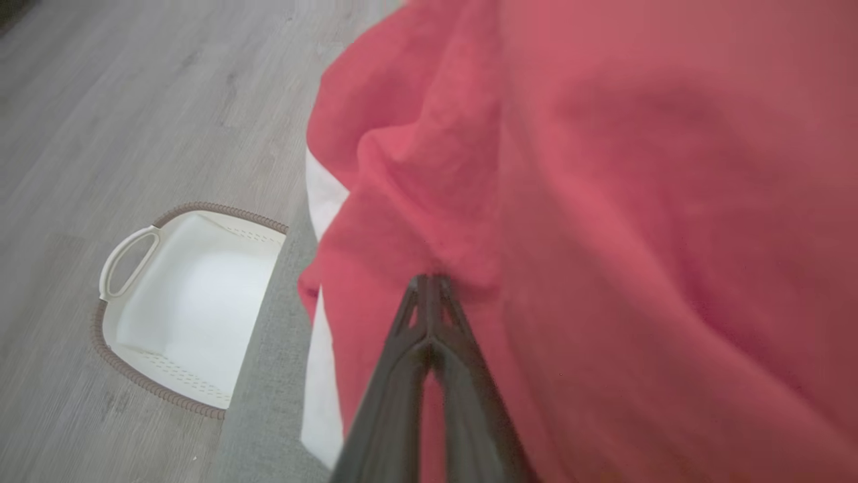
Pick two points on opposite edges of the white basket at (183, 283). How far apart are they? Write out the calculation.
Real size ≈ 24.9 cm
Endpoints: (148, 388), (210, 204)
Apparent size = √((210 − 148)² + (388 − 204)²) = 194 px
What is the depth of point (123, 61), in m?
0.87
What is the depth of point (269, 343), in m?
0.18
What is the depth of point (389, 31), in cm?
10.2
